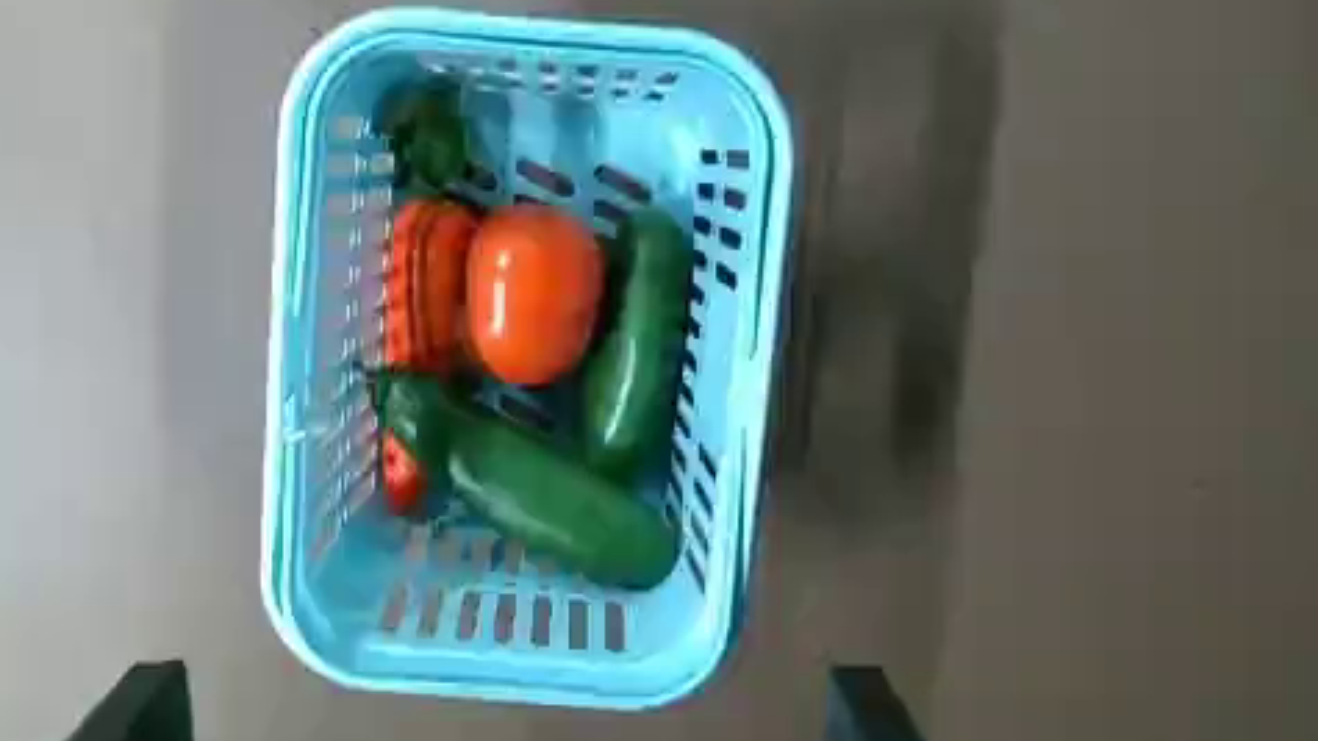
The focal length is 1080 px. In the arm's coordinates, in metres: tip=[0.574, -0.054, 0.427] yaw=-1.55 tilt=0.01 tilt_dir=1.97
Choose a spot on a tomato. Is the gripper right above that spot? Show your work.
Tomato: at (531, 295)
Going straight down, the gripper lands at: (563, 326)
Gap right in the picture ≈ -0.015 m
Gap up in the picture ≈ 0.015 m
Picture right, in the arm's axes = (cos(yaw), sin(yaw)) = (cos(-1.55), sin(-1.55)) = (0.021, -1.000)
Picture up, in the arm's axes = (-sin(yaw), cos(yaw)) = (1.000, 0.021)
Move = gap right * picture right + gap up * picture up = -0.015 * (0.021, -1.000) + 0.015 * (1.000, 0.021) = (0.015, 0.015) m
New position = tip + move = (0.574, -0.054) + (0.015, 0.015) = (0.589, -0.039) m
Distance to move = sqrt(0.015^2 + 0.015^2) = 0.021 m
Lined up (within 0.02 m)? 0.021 >= 0.02, so no
